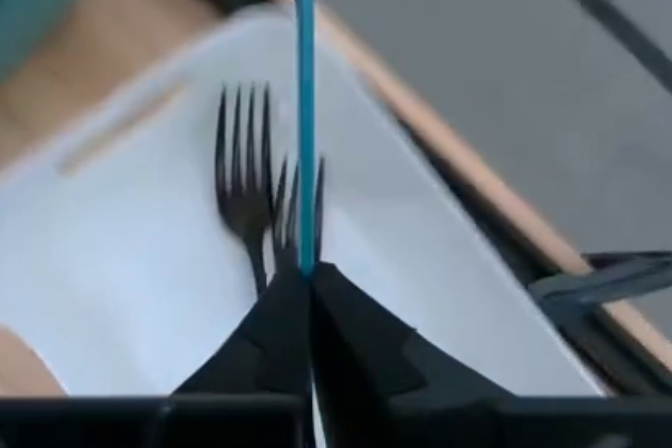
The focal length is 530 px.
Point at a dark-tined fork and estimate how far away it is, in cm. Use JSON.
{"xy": [242, 175], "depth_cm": 23.5}
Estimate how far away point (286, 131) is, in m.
0.239
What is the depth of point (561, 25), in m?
1.303
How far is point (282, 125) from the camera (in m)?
0.235
